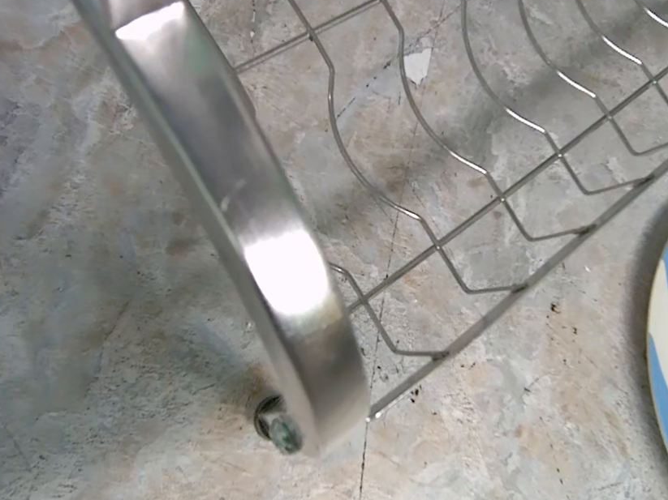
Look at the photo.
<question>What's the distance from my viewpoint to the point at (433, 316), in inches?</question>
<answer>The camera is 9.4 in from the point at (433, 316).</answer>
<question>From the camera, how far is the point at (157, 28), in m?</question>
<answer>I'd estimate 0.073 m.</answer>
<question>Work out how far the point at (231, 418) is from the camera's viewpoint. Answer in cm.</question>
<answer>About 20.9 cm.</answer>
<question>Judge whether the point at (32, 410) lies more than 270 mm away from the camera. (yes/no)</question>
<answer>No</answer>
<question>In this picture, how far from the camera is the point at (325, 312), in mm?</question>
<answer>Approximately 80 mm.</answer>
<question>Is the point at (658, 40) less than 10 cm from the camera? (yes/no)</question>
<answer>No</answer>
